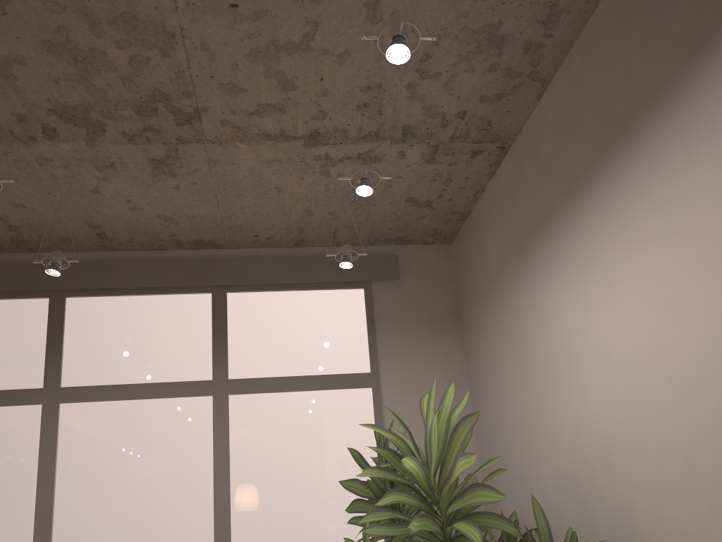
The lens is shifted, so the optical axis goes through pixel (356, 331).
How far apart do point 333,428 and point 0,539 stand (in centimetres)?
202

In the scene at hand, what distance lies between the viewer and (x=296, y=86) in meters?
2.68

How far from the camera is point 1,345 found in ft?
12.7

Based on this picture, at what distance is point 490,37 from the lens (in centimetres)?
248

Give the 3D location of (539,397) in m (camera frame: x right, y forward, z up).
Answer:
(0.89, 3.04, -0.32)

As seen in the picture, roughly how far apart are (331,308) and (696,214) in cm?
262

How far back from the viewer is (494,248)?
11.7 feet

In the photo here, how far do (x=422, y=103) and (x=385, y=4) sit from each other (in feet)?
2.06

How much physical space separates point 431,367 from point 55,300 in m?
2.47

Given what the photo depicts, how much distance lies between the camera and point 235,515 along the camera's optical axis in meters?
3.75

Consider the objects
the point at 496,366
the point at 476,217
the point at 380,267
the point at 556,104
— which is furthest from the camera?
the point at 380,267

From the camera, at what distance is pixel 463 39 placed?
2.48 m

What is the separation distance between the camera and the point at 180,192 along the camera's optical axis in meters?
3.46

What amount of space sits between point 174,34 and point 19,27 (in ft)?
1.79

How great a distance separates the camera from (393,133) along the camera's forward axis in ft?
10.1

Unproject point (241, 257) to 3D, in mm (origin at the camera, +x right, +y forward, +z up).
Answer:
(-780, 4224, 499)

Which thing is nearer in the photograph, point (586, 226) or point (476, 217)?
point (586, 226)

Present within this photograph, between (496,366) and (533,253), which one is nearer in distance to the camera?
(533,253)

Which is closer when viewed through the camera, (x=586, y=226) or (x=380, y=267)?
(x=586, y=226)

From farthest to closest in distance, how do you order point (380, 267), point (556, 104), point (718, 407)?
1. point (380, 267)
2. point (556, 104)
3. point (718, 407)

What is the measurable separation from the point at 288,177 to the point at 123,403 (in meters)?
1.74

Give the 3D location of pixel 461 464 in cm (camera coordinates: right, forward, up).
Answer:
(37, 220, -47)

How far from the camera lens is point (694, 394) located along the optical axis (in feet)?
6.24
